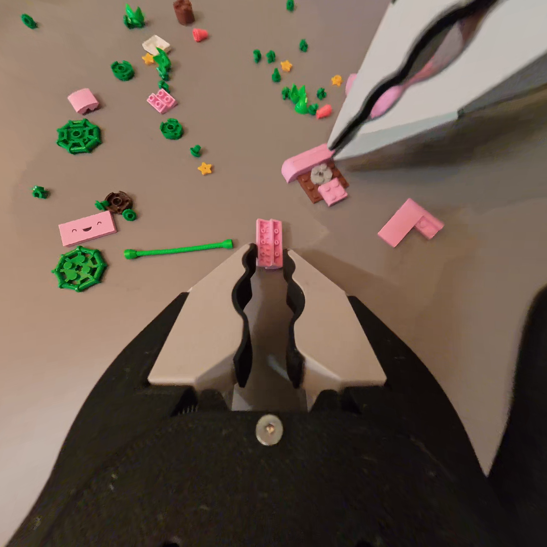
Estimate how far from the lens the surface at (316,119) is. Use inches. The surface at (316,119) sits about 7.7 inches away.
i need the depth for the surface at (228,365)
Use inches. Roughly 2.7 inches.
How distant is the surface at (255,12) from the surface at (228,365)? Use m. Estimated: 0.317 meters.
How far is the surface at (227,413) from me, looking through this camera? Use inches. 2.1 inches, roughly.
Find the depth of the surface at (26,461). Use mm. Approximately 119 millimeters.
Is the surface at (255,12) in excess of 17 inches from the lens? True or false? False.
